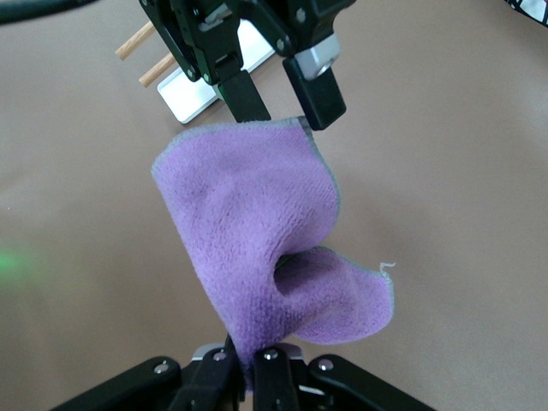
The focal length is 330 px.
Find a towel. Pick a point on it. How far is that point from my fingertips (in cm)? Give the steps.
Where the fingertips would meet: at (254, 327), depth ~ 16.4 cm
Towel: at (248, 188), depth ~ 15.8 cm
Forward = object depth - fingertip depth = 15.8 - 16.4 = -0.6 cm
Right of the fingertips ~ -0.2 cm
Down from the fingertips ~ -6.8 cm
Total distance = sqrt(forward**2 + right**2 + down**2) = sqrt((-0.6)**2 + (-0.2)**2 + (-6.8)**2) = 6.8 cm
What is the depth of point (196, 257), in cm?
14.6
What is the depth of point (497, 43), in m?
0.458
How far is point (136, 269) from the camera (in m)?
0.510
